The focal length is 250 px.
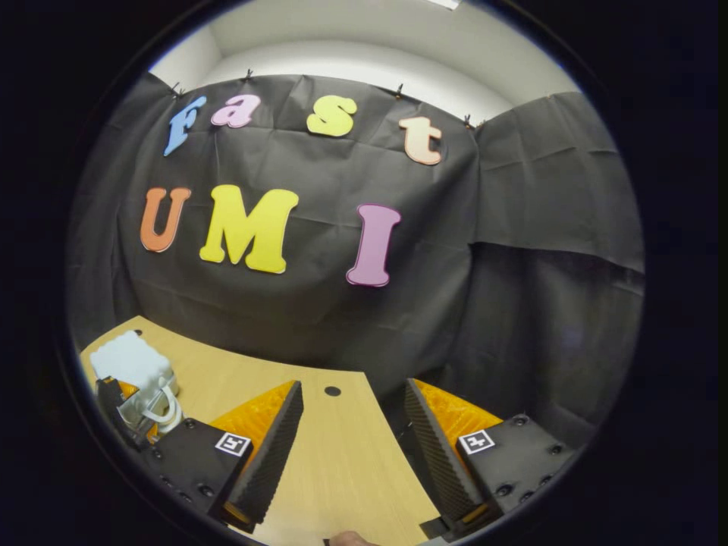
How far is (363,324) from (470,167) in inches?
40.28

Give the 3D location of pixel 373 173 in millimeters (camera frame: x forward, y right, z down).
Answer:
(872, 40, -447)

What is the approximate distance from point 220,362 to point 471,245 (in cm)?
121.3

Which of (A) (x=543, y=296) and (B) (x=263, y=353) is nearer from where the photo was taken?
(A) (x=543, y=296)

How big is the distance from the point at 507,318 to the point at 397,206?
0.681 m

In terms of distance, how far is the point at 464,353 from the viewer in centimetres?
98.5

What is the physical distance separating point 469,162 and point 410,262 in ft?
2.304

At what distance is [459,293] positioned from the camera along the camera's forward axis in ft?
3.383

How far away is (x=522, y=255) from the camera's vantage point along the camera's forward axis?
82.5 centimetres

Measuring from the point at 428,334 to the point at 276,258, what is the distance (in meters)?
0.721

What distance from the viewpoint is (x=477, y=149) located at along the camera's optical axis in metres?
1.036

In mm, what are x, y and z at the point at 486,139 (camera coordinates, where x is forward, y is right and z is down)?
(992, 680, -831)

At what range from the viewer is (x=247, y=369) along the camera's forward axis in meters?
0.714

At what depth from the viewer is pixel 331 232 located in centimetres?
82.1

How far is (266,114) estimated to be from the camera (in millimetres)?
754

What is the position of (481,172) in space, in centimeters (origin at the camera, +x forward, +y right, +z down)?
(103.5, 61.2, -59.3)

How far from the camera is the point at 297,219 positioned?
796 mm

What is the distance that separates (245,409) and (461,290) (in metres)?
1.065

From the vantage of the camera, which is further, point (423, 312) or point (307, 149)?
point (423, 312)

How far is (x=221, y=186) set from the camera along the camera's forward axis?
736 mm

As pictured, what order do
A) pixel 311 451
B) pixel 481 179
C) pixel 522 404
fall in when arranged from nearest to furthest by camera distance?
pixel 311 451, pixel 522 404, pixel 481 179

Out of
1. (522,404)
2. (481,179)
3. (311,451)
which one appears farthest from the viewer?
(481,179)

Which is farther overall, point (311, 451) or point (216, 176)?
point (216, 176)
